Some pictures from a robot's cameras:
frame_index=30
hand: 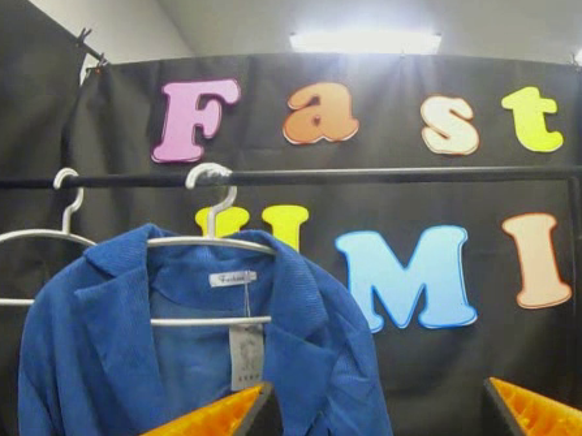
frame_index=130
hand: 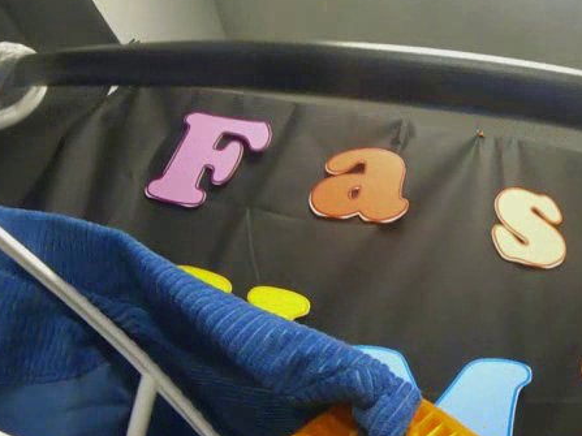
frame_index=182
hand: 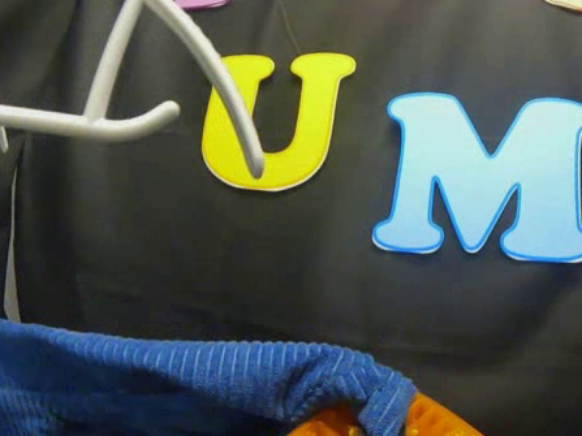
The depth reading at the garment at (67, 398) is 5.8 inches.
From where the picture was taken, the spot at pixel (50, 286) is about 34.2 inches away.
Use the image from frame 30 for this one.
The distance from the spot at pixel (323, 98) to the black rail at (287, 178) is 34.0 inches.
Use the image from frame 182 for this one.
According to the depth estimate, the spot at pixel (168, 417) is 6.1 inches from the camera.
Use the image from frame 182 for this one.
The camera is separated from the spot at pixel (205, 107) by 31.7 inches.
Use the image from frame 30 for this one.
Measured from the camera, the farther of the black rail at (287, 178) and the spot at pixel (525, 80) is the spot at pixel (525, 80).
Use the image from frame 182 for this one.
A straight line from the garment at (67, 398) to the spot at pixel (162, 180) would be 27.9 inches long.
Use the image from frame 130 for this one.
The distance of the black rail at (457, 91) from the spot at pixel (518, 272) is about 29.9 inches.
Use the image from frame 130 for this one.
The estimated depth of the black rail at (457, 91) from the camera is 3.7 inches.
